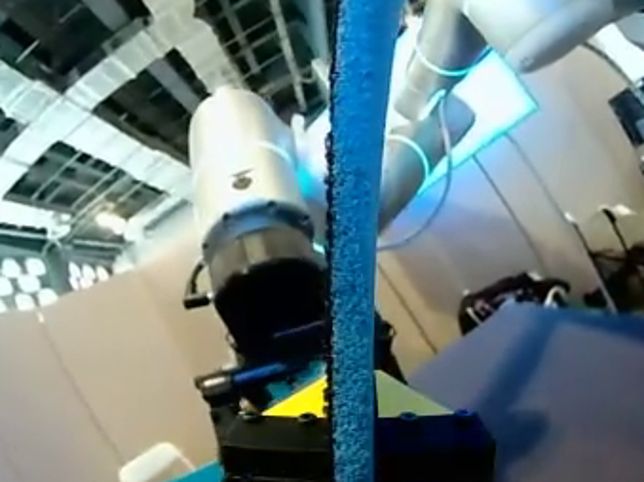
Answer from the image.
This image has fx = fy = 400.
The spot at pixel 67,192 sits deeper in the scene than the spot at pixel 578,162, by 13.1 ft.
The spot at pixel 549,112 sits 6.6 ft from the camera.
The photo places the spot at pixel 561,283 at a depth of 4.9 ft.
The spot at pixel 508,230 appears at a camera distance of 6.7 ft.
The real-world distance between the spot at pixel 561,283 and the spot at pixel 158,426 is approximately 7.8 ft.
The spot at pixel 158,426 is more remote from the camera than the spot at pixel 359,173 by 7.1 ft.
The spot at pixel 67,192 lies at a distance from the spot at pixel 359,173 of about 24.4 ft.
